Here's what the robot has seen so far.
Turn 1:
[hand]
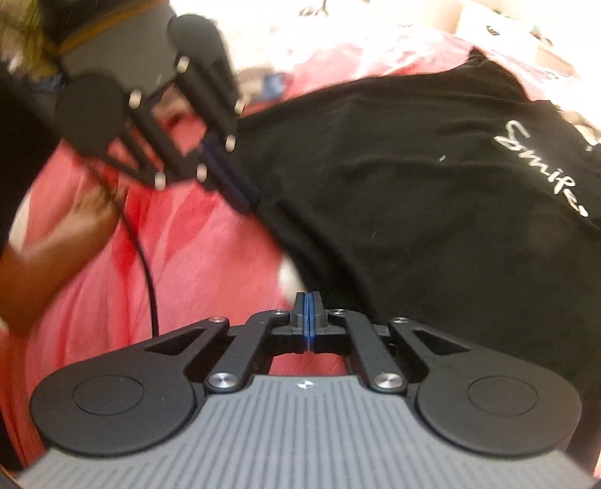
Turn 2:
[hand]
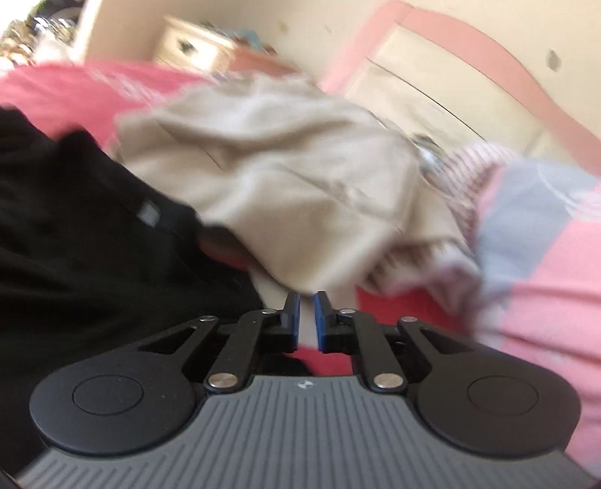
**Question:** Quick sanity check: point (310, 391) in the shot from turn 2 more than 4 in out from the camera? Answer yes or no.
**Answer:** No

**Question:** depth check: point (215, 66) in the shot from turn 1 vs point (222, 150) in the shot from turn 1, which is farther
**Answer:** Point (222, 150) in the shot from turn 1, by depth.

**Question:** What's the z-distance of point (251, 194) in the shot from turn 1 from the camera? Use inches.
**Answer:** Estimated at 8.1 in.

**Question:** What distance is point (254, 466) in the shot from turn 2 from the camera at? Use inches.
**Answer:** Approximately 1.4 in.

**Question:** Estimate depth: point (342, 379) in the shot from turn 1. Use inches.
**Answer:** Close to 2.4 in.

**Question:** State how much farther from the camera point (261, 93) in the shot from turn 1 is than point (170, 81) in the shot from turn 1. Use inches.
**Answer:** Roughly 7.2 in.

